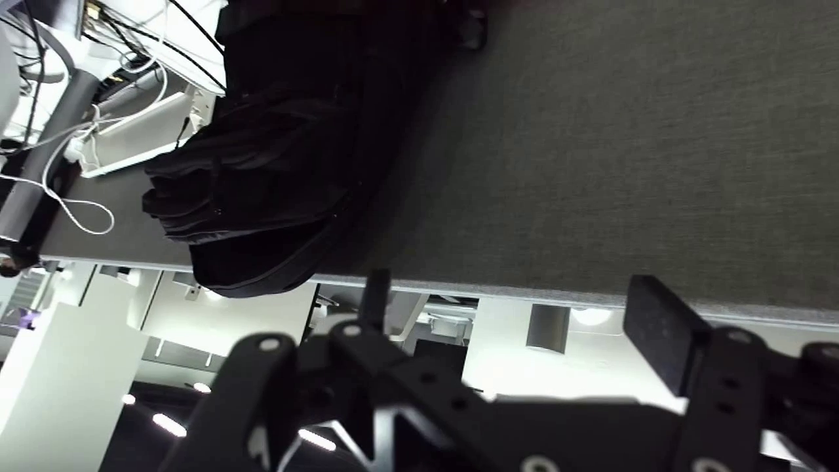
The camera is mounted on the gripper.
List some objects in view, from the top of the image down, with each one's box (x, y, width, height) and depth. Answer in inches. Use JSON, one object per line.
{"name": "black backpack", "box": [143, 0, 343, 298], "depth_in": 20.4}
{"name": "white plastic tray", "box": [80, 87, 135, 91], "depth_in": 48.7}

